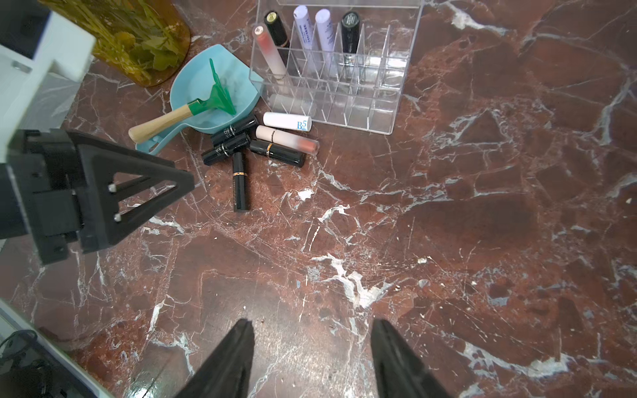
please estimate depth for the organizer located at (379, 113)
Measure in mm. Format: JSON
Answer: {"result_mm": 295}
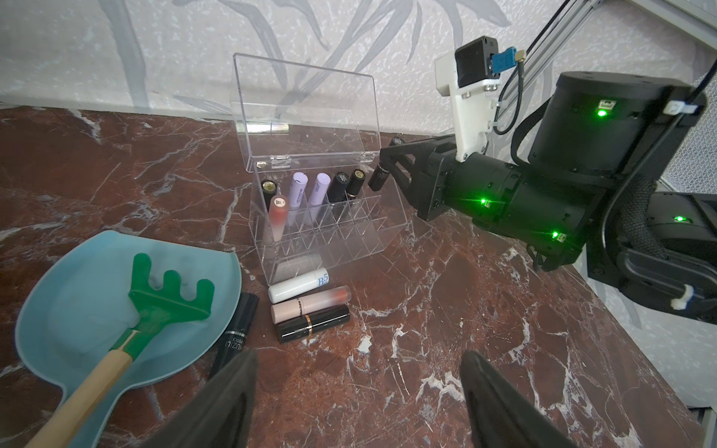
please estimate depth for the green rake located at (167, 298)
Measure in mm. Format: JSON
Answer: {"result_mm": 232}
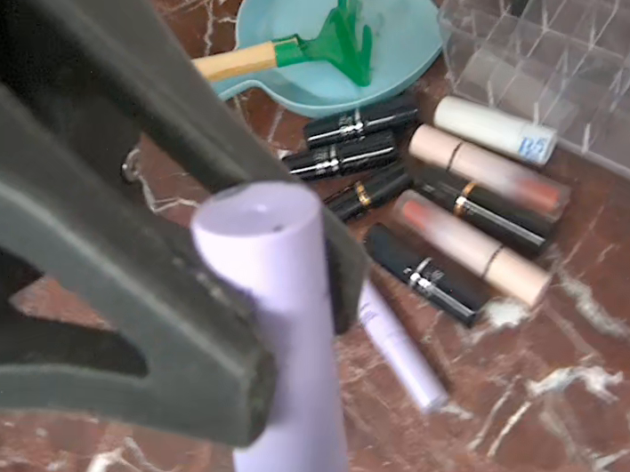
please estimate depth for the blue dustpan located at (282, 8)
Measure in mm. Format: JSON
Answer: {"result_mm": 454}
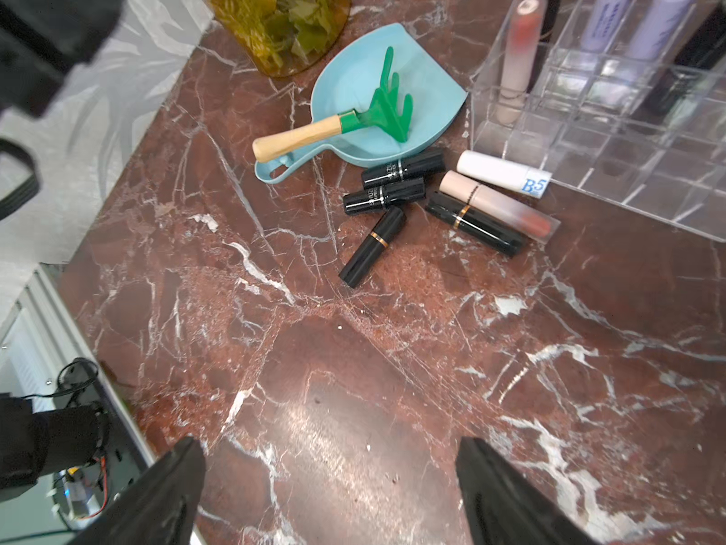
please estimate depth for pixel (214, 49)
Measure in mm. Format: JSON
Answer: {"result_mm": 436}
